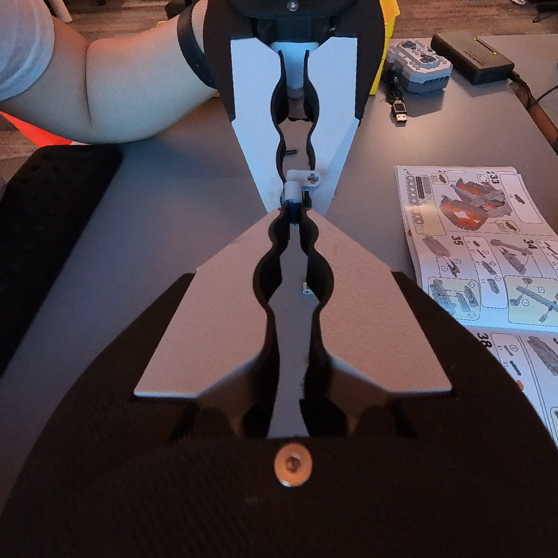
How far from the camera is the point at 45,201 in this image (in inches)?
12.96

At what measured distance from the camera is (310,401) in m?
0.233

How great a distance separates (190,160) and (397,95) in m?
0.284

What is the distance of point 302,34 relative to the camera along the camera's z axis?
0.156m

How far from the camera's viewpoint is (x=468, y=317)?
0.240 metres

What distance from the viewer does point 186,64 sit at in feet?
0.949

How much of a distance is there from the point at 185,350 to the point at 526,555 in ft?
0.211

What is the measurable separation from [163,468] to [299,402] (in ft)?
0.619

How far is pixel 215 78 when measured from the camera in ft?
0.503

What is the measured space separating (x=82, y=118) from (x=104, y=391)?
0.386 m

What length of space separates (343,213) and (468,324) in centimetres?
14.5

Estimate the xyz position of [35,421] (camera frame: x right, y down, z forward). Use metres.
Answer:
(-0.163, 0.093, 0.247)

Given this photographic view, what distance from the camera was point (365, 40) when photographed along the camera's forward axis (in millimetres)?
145

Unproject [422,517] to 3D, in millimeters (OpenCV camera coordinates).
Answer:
(20, 32, 48)

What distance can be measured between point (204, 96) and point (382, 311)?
33.1cm

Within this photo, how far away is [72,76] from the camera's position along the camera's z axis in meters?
0.318

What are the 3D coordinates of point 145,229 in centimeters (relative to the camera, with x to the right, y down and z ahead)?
(-13.0, -5.2, 32.6)

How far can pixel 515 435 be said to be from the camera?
5.9 centimetres
